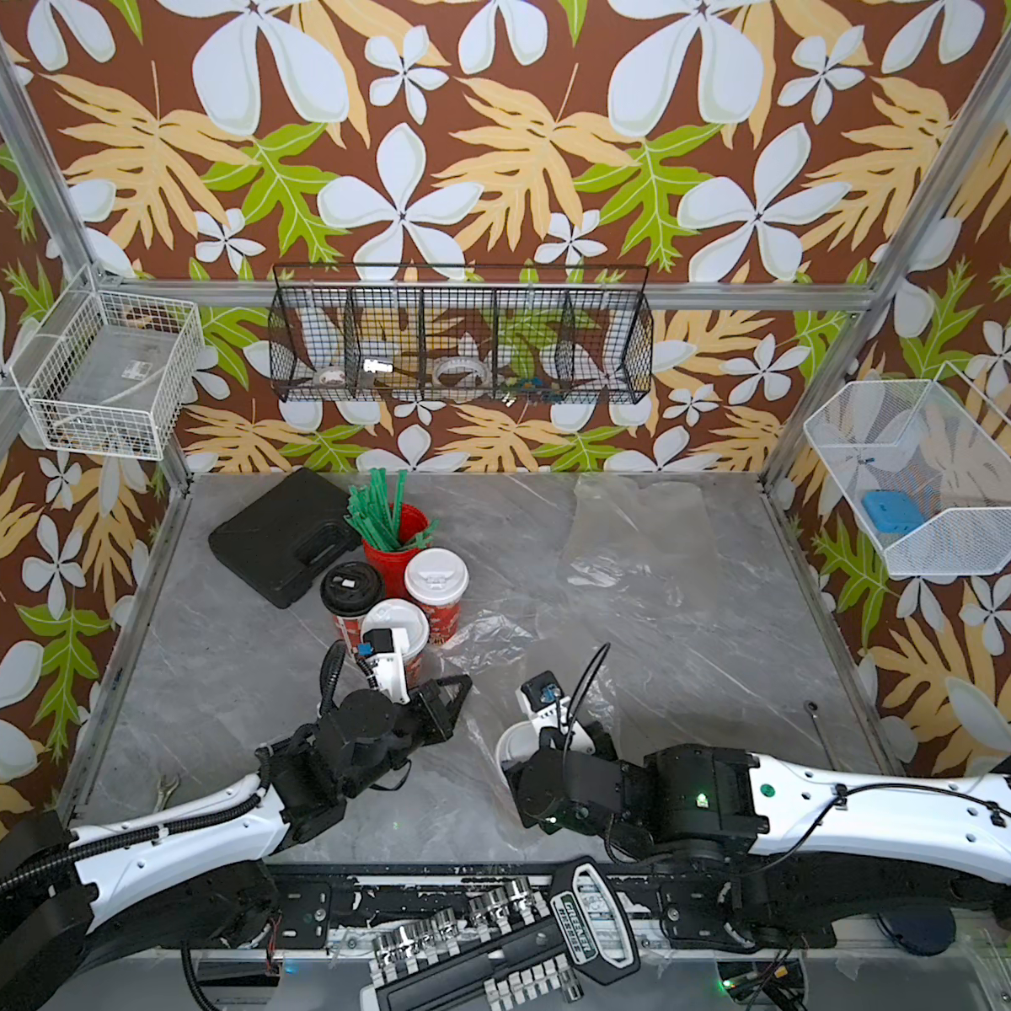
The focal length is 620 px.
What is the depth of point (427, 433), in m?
1.193
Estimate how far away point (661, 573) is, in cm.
108.3
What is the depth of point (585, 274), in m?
0.940
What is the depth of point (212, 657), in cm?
98.2
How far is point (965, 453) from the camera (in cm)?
79.6
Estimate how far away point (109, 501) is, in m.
1.020
